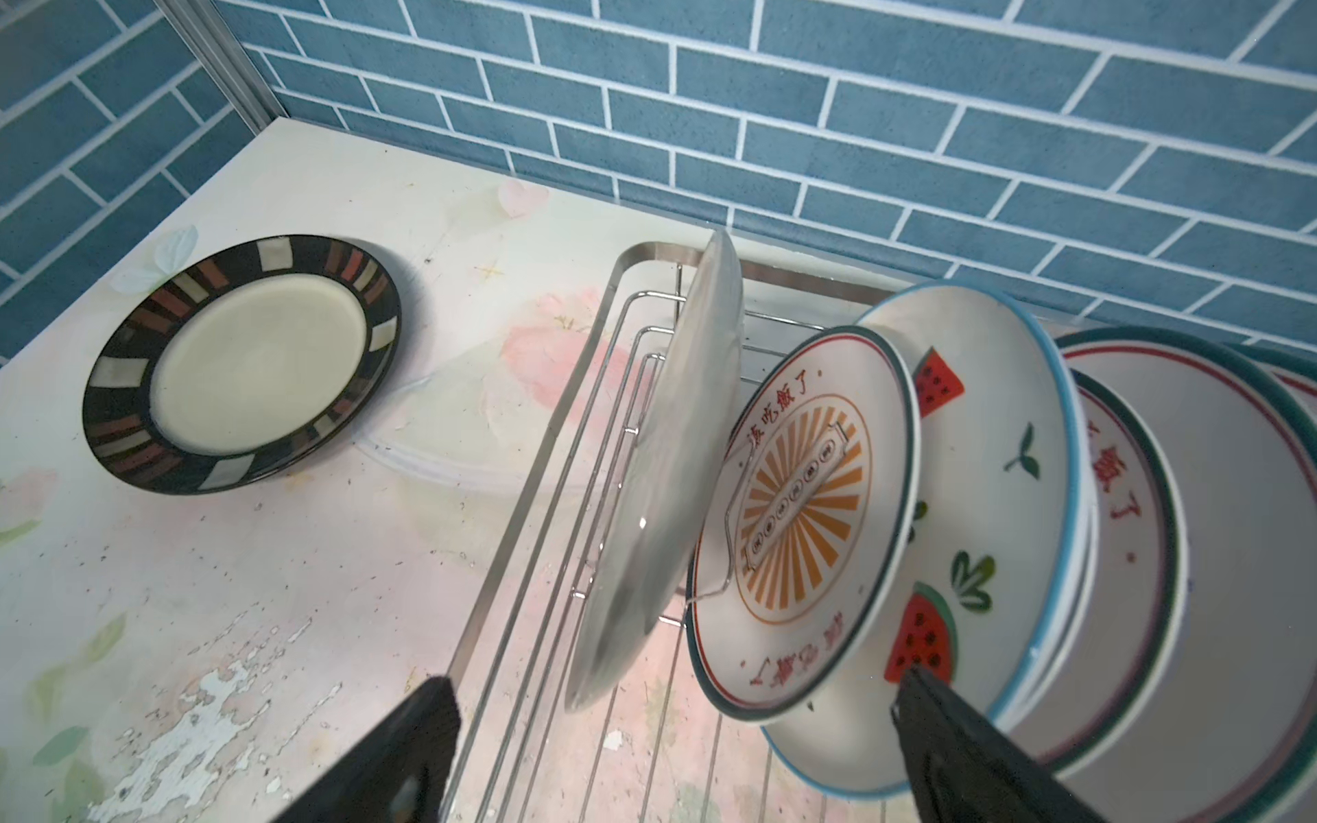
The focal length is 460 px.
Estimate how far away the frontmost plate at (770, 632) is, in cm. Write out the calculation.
Real size ≈ 16.5 cm
Edges: (745, 719), (869, 330)
Size in the image = √((869 − 745)² + (719 − 330)²) = 408 px
Distance = focal length × real size ÷ size in the image = 460 × 16.5 ÷ 408 = 18.6 cm
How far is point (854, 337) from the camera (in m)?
0.221
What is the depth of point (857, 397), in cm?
20.8
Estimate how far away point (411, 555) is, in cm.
31.7
